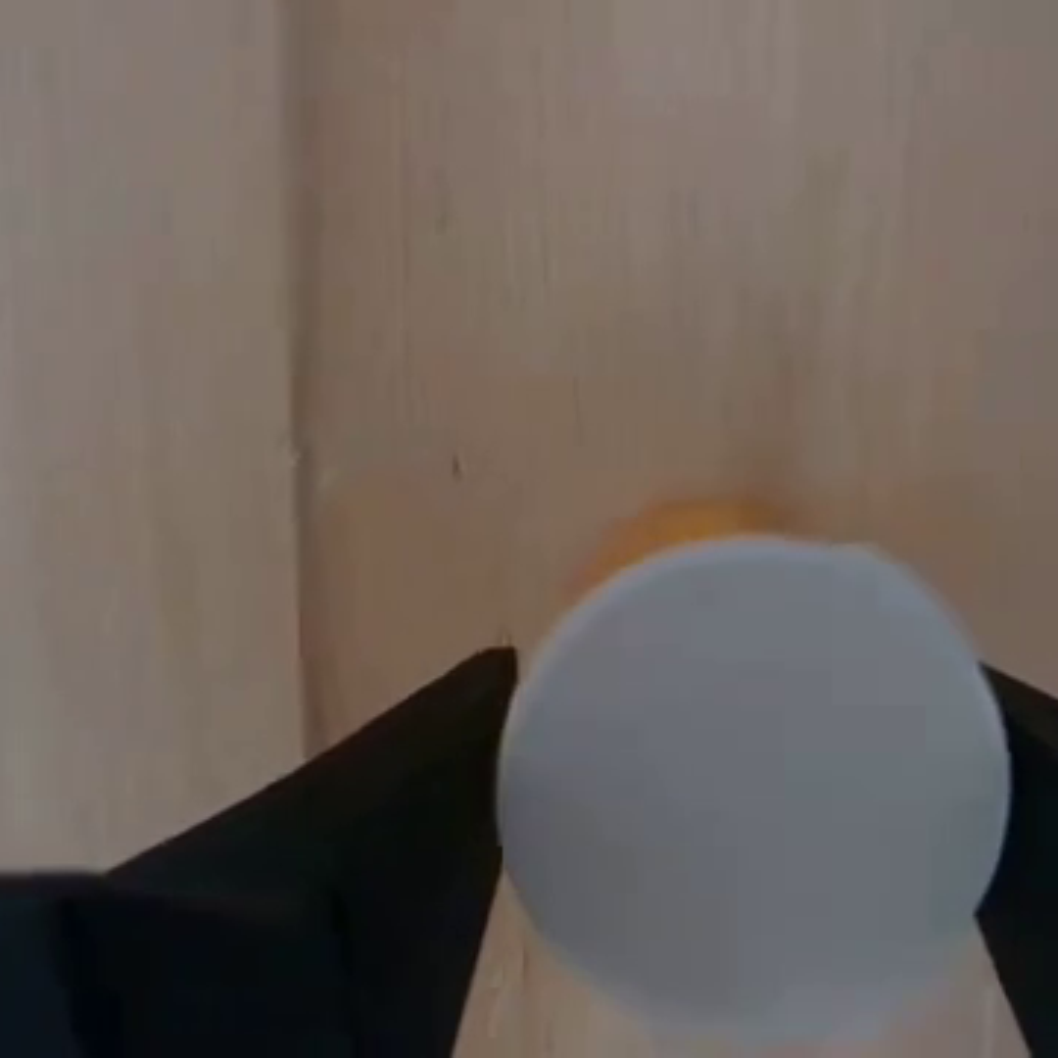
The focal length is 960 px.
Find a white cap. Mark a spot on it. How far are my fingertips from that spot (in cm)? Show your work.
Where the fingertips would meet: at (738, 705), depth: about 11.0 cm
White cap: at (756, 759), depth: about 8.3 cm
Ahead = object depth - fingertip depth = 8.3 - 11.0 = -2.7 cm
Right of the fingertips: about -0.1 cm
Down from the fingertips: about 0.0 cm
Straight-line distance = sqrt(ahead^2 + right^2 + down^2) = sqrt((-2.7)^2 + (-0.1)^2 + 0.0^2) = 2.7 cm
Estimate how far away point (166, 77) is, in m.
0.134
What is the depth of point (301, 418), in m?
0.142
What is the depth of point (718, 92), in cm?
13.7
